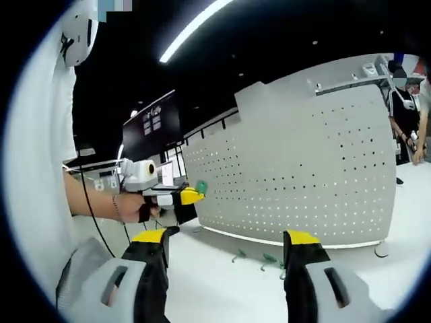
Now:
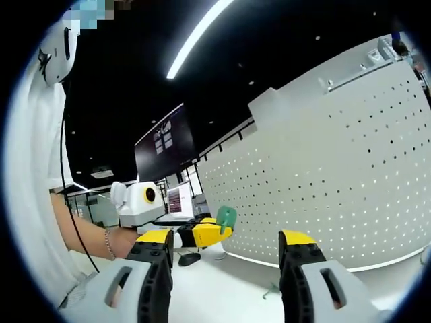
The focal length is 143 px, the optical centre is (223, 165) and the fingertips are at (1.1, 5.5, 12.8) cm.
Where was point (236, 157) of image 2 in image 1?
[219, 145]
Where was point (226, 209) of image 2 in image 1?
[202, 182]
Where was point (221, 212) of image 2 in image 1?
[198, 184]
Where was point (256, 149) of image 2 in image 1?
[238, 139]
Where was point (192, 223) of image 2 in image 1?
[179, 189]
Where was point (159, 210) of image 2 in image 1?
[155, 180]
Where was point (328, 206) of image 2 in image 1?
[300, 197]
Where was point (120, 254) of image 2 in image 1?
[126, 212]
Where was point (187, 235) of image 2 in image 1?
[176, 196]
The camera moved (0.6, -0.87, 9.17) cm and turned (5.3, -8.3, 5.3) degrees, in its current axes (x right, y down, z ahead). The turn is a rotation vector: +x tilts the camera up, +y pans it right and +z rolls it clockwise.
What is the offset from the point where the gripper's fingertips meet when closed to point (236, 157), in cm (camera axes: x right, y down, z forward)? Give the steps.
Same point in image 1: (219, 145)
Lens distortion: small
With the camera's turn undone = (219, 145) rotated by (-5.3, 8.3, -5.3) degrees = (239, 158)
Parallax in x = 239 - 236 = 3 px, too small to triangulate
Estimated depth ≈ 37.9 cm
Right of the camera = (x - centre x) · depth / focal length = (236 - 223) · 37.9 / 143 = 3.4 cm
Down from the camera = (y - centre y) · depth / focal length = (157 - 165) · 37.9 / 143 = -2.1 cm
From the fingertips = (right, down, depth) - fingertips = (3.4, -2.1, 37.9) - (1.1, 5.5, 12.8) = (2.3, -7.6, 25.1) cm
Between the fingers? no
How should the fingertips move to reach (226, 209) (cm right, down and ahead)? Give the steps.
Same point in image 1: (202, 182)
Lens distortion: too large to triangulate
Estimated depth ≈ 18.1 cm
Right of the camera ≈ 0.4 cm
Down from the camera ≈ 5.9 cm
From the fingertips = (right, down, depth) - fingertips = (0.4, 5.9, 18.1) - (1.1, 5.5, 12.8) = (-0.7, 0.4, 5.3) cm
Between the fingers? no
